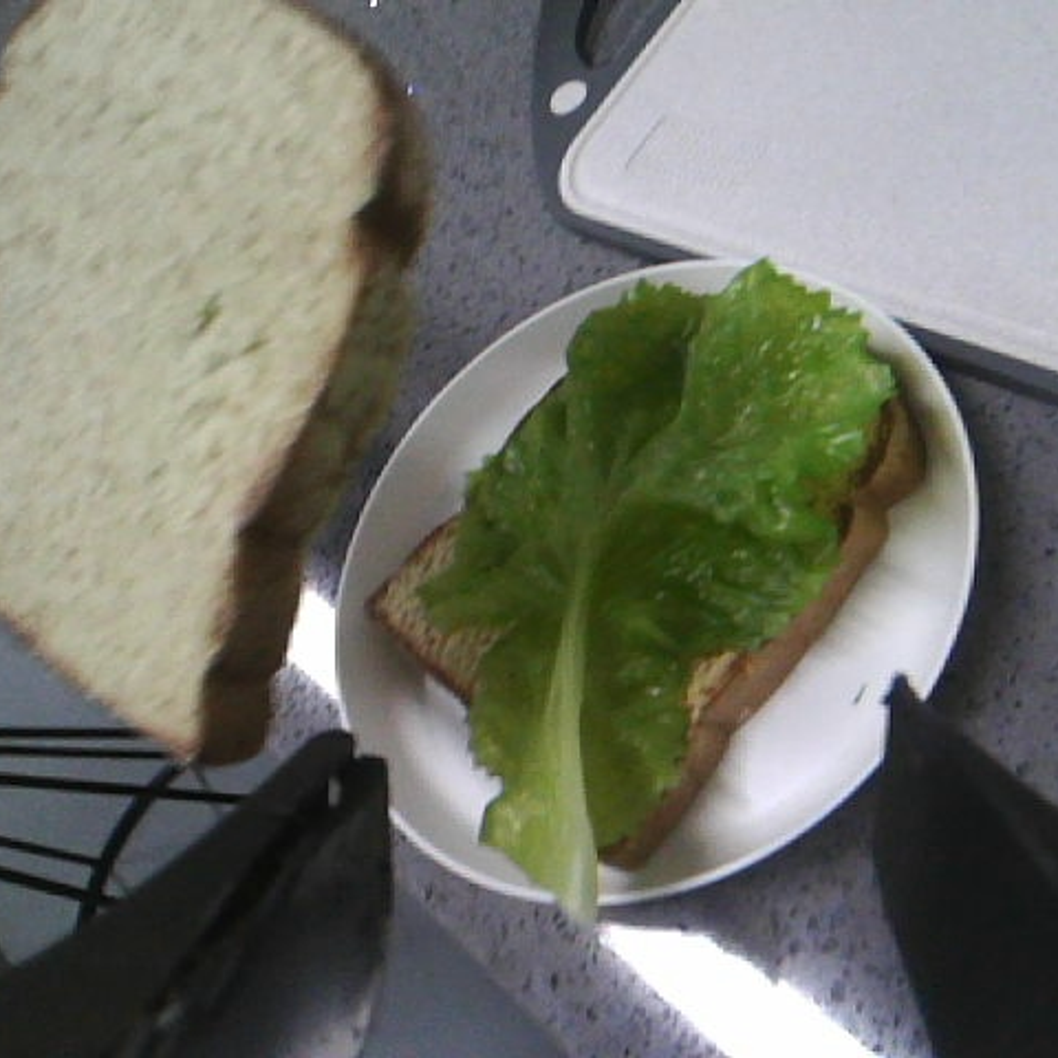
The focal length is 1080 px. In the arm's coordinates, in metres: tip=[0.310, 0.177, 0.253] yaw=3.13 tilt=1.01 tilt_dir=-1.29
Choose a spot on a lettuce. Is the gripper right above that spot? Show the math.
Lettuce: at (655, 508)
Where the gripper would land: (928, 1004)
Offset right in the image ≈ -0.033 m
Offset up in the image ≈ 0.102 m
Image right, in the arm's axes = (cos(yaw), sin(yaw)) = (cos(3.13), sin(3.13)) = (-1.000, 0.012)
Image up, in the arm's axes = (-sin(yaw), cos(yaw)) = (-0.012, -1.000)
Move = offset right × image right + offset up × image up = -0.033 × (-1.000, 0.012) + 0.102 × (-0.012, -1.000) = (0.032, -0.102) m
Target = tip + move = (0.310, 0.177) + (0.032, -0.102) = (0.342, 0.075) m
Length of the move = √(0.032² + (-0.102)²) = 0.107 m
Lined up (within 0.02 m)? 0.107 ≥ 0.02, so no
